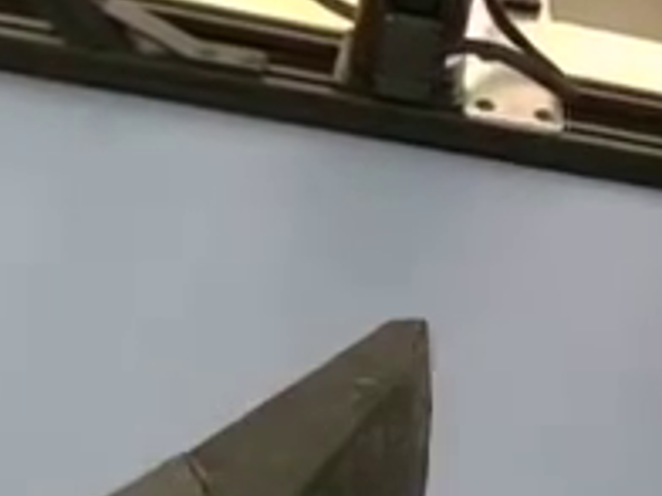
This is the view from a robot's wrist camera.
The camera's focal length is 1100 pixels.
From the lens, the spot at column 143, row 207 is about 46.8 cm away.
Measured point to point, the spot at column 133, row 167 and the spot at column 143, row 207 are 3.1 cm apart.
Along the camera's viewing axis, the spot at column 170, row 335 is 40.9 cm out.
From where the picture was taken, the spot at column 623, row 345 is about 43.2 cm away.
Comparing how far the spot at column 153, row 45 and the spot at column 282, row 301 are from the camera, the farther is the spot at column 153, row 45.
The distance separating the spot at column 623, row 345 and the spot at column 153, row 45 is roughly 25.8 cm.
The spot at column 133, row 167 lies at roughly 49.1 cm from the camera.
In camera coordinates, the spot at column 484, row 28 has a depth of 55.2 cm.
